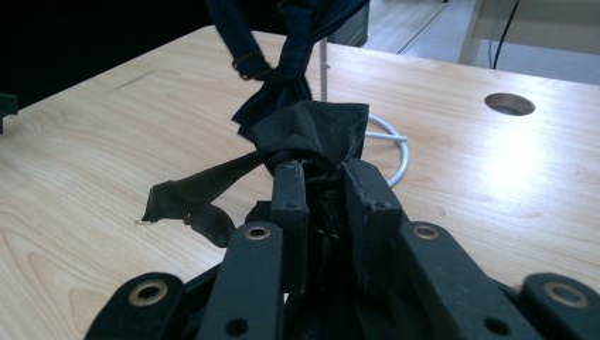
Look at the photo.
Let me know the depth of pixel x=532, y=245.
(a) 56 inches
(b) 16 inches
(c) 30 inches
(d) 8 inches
d
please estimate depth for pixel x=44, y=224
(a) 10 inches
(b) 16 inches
a
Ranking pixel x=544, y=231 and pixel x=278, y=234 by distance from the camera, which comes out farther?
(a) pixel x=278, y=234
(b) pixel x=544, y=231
b
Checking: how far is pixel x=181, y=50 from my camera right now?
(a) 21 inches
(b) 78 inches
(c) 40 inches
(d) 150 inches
a
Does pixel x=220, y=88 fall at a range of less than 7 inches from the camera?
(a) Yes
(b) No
b
